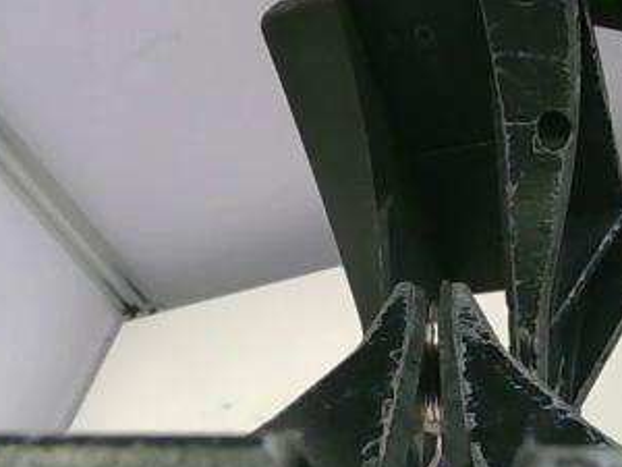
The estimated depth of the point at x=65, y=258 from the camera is 1.003 meters.
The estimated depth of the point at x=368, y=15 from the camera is 0.199 meters.
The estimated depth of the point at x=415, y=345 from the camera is 0.111 meters.
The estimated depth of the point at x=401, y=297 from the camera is 0.134 meters.
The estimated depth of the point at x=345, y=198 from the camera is 0.199 meters.
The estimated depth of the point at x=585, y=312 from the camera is 0.206 meters.
